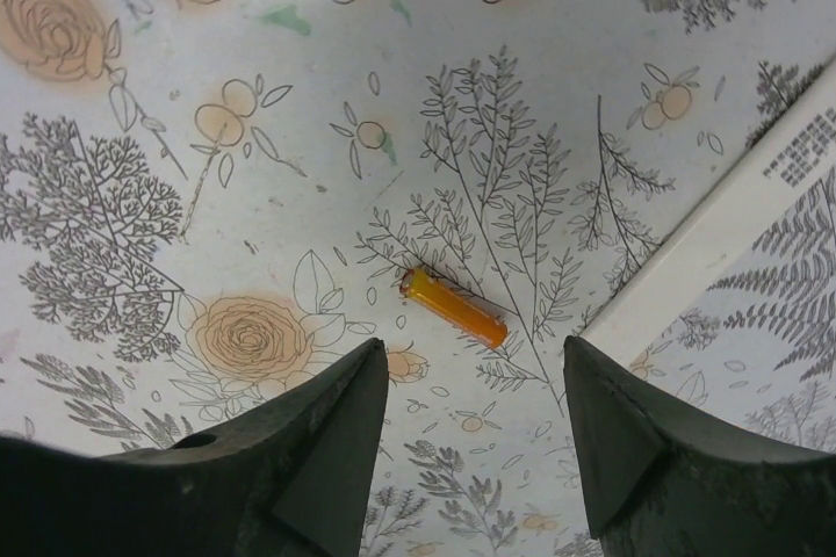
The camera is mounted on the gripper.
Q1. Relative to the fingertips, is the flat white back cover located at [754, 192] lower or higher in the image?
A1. In the image, the flat white back cover located at [754, 192] appears higher than the fingertips.

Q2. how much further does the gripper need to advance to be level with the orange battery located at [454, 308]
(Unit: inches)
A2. I'd say 1.0 in.

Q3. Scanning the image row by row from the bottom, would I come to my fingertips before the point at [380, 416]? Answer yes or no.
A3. No.

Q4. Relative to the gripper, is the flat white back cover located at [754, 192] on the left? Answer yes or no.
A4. No

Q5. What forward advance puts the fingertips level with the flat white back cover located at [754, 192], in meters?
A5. About 0.052 m along the axis.

